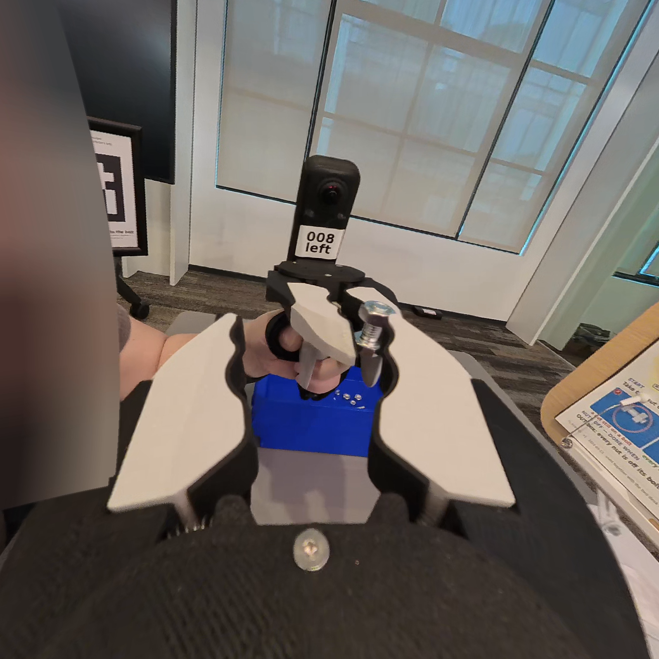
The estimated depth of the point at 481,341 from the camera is 2.97 meters.
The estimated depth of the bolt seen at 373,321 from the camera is 0.15 meters.
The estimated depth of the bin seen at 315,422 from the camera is 0.41 meters.
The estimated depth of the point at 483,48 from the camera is 2.42 meters.
